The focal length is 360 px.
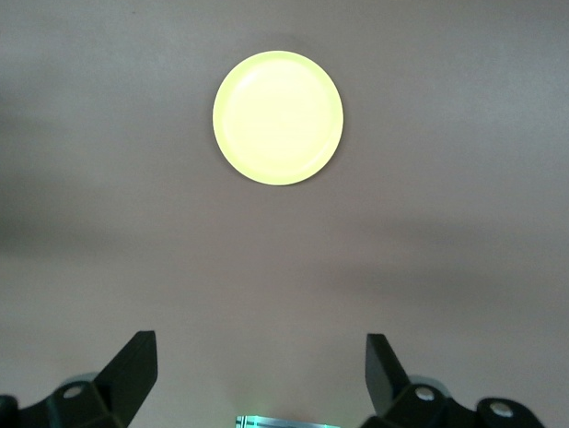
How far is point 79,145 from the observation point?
0.543m

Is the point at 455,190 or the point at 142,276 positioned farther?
the point at 142,276

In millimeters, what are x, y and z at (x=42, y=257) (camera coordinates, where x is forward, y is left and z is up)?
(592, 401, -73)

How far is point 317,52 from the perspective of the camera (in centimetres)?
49.7

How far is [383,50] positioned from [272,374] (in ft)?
1.812

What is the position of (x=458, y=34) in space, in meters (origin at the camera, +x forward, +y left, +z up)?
(0.483, -0.241, 0.247)

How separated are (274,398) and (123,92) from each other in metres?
0.567

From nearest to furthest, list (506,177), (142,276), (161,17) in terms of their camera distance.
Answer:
(161,17) → (506,177) → (142,276)

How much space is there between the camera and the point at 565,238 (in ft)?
1.791

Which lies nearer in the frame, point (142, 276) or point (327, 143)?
point (327, 143)

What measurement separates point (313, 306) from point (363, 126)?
11.74 inches

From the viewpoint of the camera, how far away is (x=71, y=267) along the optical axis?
594mm

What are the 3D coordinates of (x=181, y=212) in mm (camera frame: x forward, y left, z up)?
(562, 161, 2)

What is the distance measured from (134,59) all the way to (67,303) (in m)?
0.420

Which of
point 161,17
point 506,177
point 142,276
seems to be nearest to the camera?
point 161,17

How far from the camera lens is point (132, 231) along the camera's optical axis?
0.574 metres

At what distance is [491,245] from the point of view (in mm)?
554

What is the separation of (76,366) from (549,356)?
0.827m

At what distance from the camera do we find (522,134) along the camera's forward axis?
512mm

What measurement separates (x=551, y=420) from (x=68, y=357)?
869 mm

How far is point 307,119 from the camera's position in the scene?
0.515 meters

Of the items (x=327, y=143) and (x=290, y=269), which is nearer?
(x=327, y=143)

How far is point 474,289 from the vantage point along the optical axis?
0.572 m
